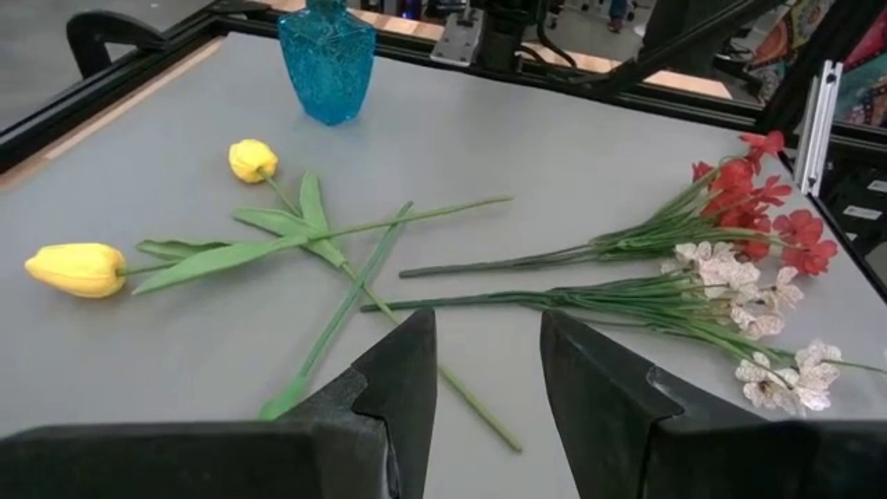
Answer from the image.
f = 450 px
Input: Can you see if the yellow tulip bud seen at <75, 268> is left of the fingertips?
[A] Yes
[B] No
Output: [A]
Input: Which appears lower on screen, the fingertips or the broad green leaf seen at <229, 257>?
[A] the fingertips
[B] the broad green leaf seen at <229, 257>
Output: [A]
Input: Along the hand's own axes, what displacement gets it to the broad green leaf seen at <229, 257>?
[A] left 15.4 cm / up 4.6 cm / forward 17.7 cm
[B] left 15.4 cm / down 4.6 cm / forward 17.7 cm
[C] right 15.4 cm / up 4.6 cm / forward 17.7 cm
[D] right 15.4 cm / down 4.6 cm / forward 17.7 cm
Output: [B]
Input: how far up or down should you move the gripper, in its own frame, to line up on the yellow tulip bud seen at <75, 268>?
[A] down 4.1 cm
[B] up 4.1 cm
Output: [A]
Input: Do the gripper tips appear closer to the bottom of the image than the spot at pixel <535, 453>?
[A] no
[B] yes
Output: [A]
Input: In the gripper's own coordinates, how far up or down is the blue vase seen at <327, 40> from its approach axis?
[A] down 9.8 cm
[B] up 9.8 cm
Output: [B]
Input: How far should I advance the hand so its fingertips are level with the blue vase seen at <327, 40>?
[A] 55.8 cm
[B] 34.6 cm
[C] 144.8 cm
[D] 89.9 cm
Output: [B]
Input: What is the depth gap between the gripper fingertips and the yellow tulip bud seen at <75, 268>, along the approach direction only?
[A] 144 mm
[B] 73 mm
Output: [A]
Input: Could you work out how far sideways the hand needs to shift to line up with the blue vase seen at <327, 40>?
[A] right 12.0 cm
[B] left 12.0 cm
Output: [B]
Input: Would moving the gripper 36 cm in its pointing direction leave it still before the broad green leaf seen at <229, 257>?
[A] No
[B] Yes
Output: [A]
